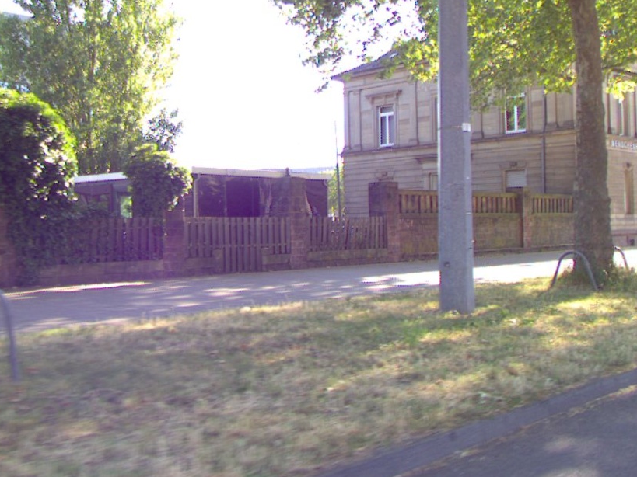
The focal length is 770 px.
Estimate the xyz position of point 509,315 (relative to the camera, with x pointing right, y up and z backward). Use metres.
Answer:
(2.50, -0.99, -11.14)

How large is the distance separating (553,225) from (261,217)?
17921mm

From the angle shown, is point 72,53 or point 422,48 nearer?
point 422,48

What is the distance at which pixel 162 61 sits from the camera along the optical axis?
3330 cm

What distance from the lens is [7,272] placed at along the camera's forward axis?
15.2m

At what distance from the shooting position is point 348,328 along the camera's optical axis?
956 cm

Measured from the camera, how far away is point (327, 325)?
10.0 metres

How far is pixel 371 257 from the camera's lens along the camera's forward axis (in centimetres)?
2491

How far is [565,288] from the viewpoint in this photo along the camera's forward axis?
1541 centimetres

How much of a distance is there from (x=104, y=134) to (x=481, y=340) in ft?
74.4

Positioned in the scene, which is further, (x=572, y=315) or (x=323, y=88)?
(x=323, y=88)

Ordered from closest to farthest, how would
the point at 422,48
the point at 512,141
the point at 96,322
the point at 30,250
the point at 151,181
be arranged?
the point at 96,322 < the point at 30,250 < the point at 151,181 < the point at 422,48 < the point at 512,141

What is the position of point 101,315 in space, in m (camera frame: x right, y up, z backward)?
(-3.24, -1.12, -11.26)

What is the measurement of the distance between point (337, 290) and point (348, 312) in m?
4.09

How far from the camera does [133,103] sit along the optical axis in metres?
29.6

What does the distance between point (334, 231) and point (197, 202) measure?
4.57 metres

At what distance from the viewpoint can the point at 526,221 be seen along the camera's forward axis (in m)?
33.0

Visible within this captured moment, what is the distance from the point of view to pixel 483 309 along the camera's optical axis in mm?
12420

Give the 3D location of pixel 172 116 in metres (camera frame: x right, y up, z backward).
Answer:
(-6.35, 5.10, -32.92)

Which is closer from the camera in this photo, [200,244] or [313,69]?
[200,244]

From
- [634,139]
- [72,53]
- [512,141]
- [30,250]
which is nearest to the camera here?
[30,250]

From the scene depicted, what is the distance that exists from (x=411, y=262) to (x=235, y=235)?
6112mm

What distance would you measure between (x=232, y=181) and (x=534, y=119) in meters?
20.9
